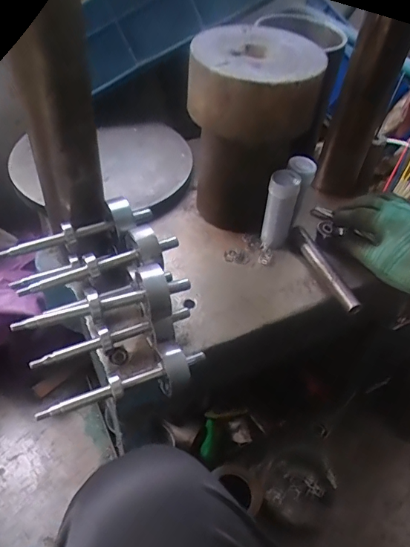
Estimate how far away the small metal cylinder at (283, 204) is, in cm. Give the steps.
Edges: (287, 168), (273, 249)
Actual size ≈ 10.4 cm
Size in pixels = √((287 - 273)² + (249 - 168)²) = 82 px
Focal length ≈ 440 px
Depth = focal length · actual size / size in pixels = 440 · 10.4 / 82 = 55.8 cm
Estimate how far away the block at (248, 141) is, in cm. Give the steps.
Edges: (273, 27), (218, 228)
Actual size ≈ 26.1 cm
Size in pixels = √((273 - 218)² + (228 - 27)²) = 208 px
Depth = focal length · actual size / size in pixels = 440 · 26.1 / 208 = 55.2 cm
